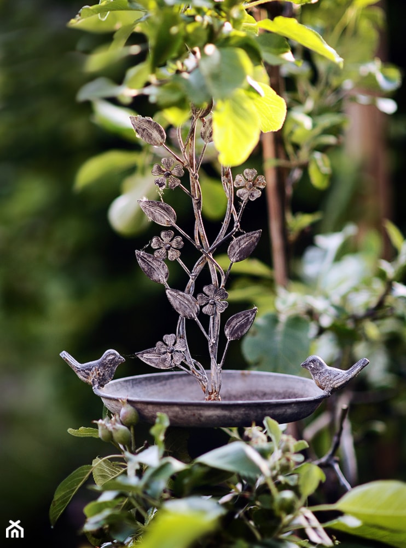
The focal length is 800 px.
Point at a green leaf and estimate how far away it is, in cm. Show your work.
Position in the image: (300, 36)
Edges: (263, 20), (342, 59)
Span in the image = √((342 − 263)² + (59 − 20)²) = 88 px
Actual span ≈ 8.3 cm
Distance from the camera = focal length × actual span / span in the image = 800 × 8.3 / 88 = 75.5 cm
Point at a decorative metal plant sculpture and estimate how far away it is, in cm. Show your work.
Position in the image: (204, 250)
Edges: (191, 109), (207, 399)
Span in the image = √((207 − 191)² + (399 − 109)²) = 290 px
Actual span ≈ 28.5 cm
Distance from the camera = focal length × actual span / span in the image = 800 × 28.5 / 290 = 78.6 cm
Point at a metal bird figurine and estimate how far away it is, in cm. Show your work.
Position in the image: (331, 373)
Edges: (301, 366), (357, 374)
Span in the image = √((357 − 301)² + (374 − 366)²) = 57 px
Actual span ≈ 5.4 cm
Distance from the camera = focal length × actual span / span in the image = 800 × 5.4 / 57 = 75.8 cm
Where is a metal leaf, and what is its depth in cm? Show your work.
Position in the image: (155, 359)
Edges: (137, 352), (174, 367)
Span in the image = √((174 − 137)² + (367 − 352)²) = 40 px
Actual span ≈ 3.9 cm
Distance from the camera = focal length × actual span / span in the image = 800 × 3.9 / 40 = 78.0 cm
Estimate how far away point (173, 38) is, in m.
0.689
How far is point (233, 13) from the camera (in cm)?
70.3
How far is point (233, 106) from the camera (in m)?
0.675
